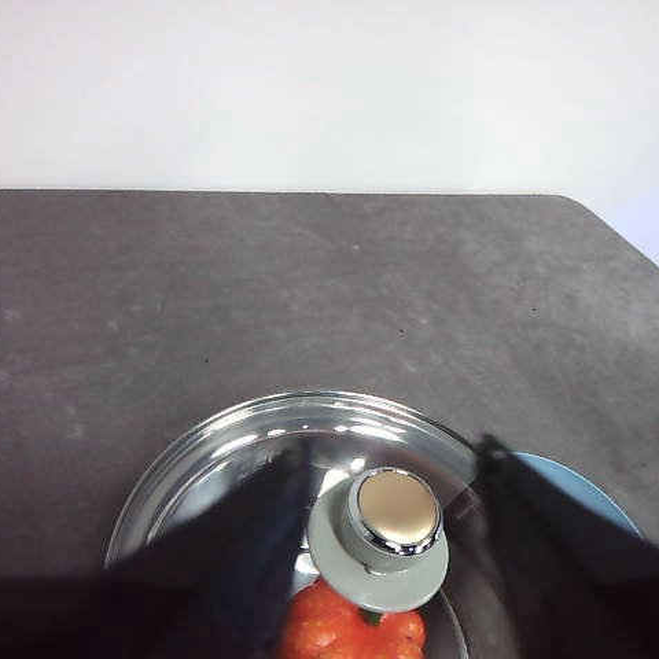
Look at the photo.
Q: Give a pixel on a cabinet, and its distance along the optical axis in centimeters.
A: This photo doesn't show any cabinet.
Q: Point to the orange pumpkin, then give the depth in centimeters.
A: (x=345, y=626), 32.5 cm
